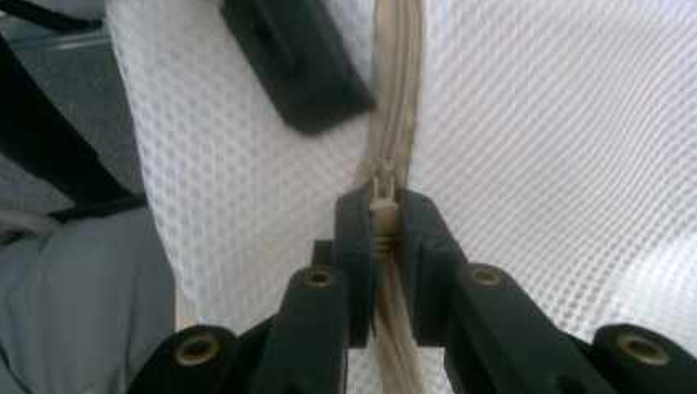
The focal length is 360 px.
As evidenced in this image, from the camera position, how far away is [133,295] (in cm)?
21.5

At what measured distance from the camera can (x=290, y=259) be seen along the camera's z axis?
116 mm

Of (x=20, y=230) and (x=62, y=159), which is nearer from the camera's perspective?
(x=20, y=230)

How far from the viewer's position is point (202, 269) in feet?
0.410

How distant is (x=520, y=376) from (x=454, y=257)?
27 mm

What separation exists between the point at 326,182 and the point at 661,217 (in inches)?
5.61

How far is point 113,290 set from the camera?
0.707 feet

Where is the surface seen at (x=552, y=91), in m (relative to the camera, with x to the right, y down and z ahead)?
(0.064, -0.033, 0.113)

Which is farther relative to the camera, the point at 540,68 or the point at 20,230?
the point at 20,230

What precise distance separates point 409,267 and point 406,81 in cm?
5.1

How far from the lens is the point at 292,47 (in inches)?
4.52

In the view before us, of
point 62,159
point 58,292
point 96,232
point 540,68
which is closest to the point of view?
point 540,68

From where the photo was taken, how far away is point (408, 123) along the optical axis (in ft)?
0.327

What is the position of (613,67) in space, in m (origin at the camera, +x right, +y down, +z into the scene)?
(0.098, -0.048, 0.132)

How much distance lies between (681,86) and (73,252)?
328mm

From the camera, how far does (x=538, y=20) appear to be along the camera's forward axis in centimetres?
10.6

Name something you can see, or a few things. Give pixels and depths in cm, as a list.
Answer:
- zipper tape (401, 65): 9.9 cm

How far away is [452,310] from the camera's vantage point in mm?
70
